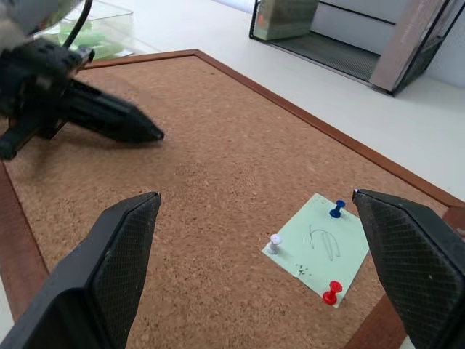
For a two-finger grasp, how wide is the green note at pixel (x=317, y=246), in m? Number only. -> 0.050
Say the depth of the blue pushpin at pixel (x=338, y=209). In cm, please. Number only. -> 19.5
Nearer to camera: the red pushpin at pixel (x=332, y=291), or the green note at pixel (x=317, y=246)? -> red pushpin
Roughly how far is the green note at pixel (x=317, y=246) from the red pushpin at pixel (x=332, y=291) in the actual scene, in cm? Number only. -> 3.2
